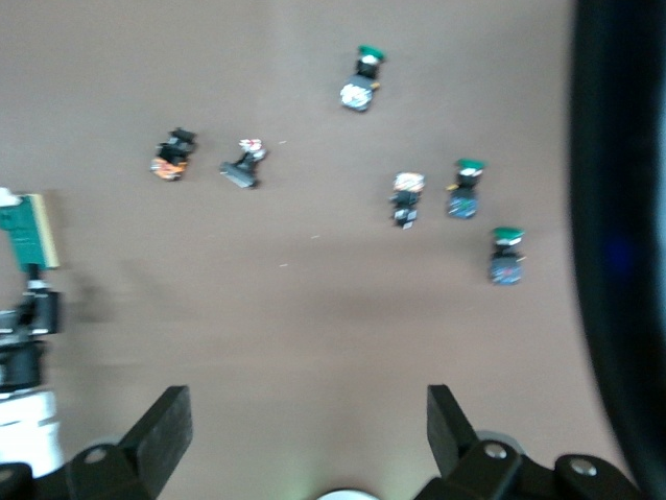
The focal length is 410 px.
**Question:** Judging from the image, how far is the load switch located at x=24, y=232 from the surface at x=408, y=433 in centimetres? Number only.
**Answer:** 68.4

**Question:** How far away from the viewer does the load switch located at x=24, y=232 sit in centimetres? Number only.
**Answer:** 61.8

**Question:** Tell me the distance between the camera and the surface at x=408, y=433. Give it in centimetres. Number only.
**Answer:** 65.9

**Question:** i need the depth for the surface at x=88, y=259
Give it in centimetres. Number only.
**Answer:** 65.6

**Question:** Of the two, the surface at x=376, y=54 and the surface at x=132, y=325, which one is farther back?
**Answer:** surface at x=132, y=325

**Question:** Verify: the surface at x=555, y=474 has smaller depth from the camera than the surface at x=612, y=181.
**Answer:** yep

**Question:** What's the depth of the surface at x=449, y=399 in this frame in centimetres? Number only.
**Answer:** 13.5

